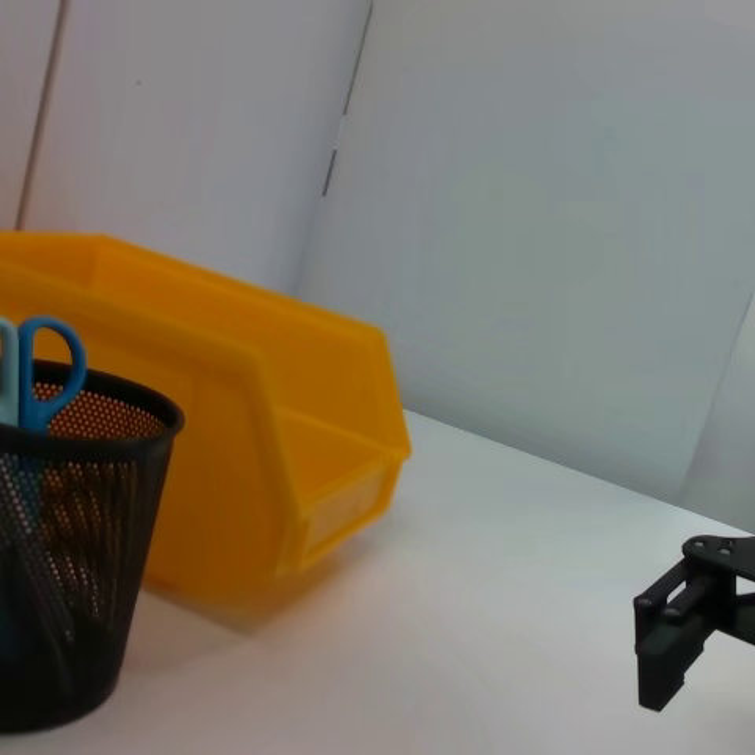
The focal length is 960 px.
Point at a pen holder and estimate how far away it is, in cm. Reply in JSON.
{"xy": [65, 567], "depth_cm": 30.6}
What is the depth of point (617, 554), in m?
0.655
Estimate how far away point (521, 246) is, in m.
0.855
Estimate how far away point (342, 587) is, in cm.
48.8
